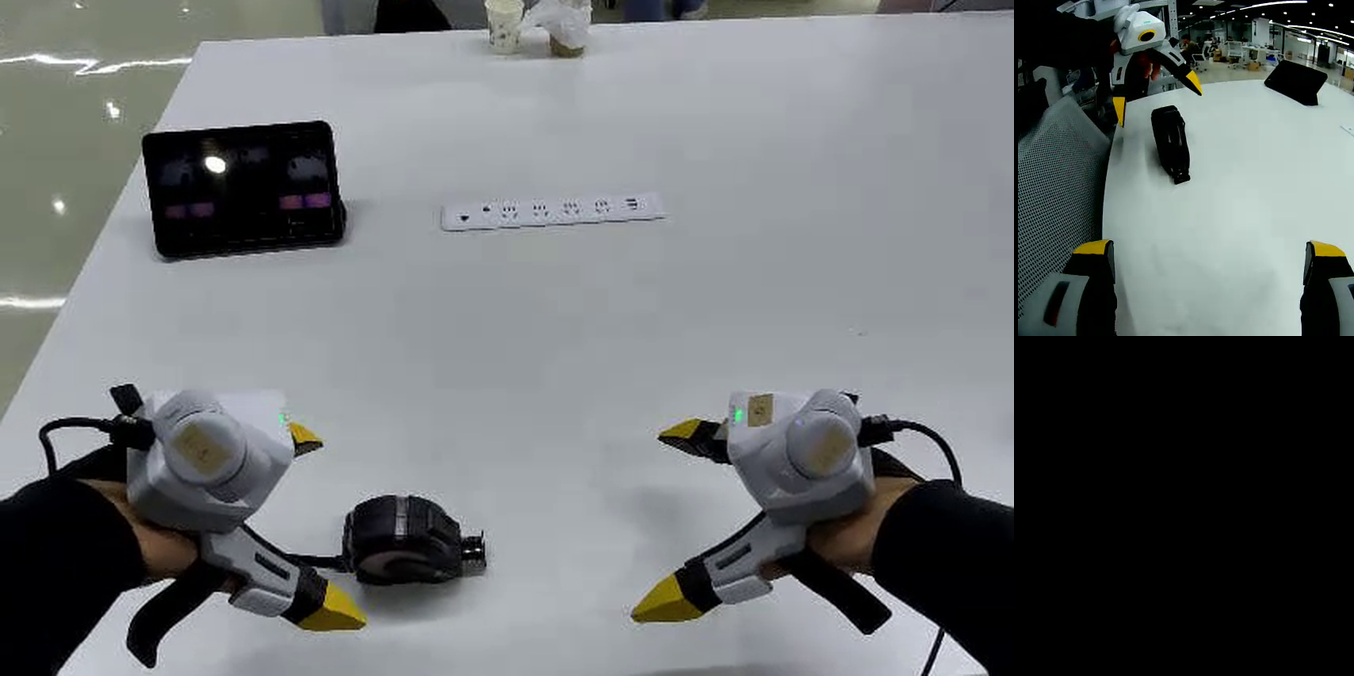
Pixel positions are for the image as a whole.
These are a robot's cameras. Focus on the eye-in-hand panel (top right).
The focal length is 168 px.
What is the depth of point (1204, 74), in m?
2.928
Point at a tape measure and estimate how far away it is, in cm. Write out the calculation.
Position in the image: (1170, 141)
Opposite edges: (1156, 148), (1186, 142)
Apparent size = √((1186 − 1156)² + (148 − 142)²) = 31 px
Real size ≈ 4.4 cm
Depth = focal length × real size / apparent size = 168 × 4.4 / 31 = 23.8 cm
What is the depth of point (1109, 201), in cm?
20.8
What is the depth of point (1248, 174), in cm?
24.4
